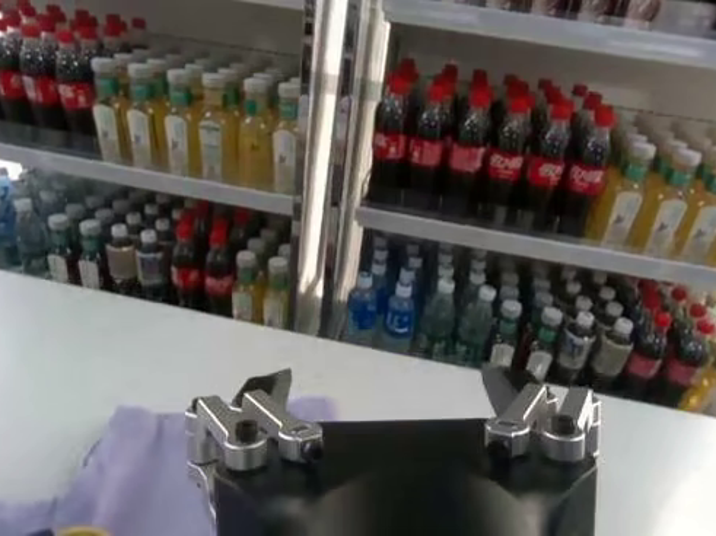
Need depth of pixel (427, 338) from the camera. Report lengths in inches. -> around 39.7 inches
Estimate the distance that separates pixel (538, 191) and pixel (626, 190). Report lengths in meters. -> around 0.145 meters
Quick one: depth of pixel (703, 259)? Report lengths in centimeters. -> around 83.7 centimeters
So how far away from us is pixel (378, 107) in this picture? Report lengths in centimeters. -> around 83.8 centimeters
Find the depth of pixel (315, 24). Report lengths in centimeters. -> around 69.1 centimeters
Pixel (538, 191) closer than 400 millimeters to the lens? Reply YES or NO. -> NO
